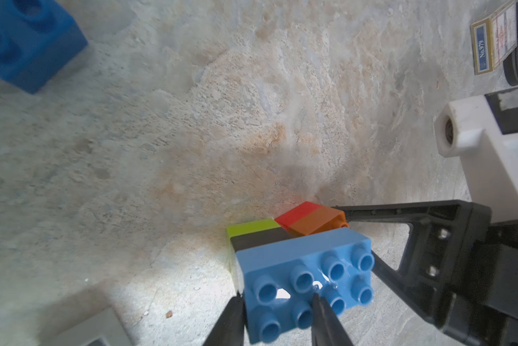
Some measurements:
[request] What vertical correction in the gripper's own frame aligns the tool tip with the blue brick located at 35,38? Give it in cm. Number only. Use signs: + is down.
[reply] -9.8
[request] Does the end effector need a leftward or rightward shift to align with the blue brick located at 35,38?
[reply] left
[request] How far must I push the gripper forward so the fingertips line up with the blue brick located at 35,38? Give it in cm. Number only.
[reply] 2.2
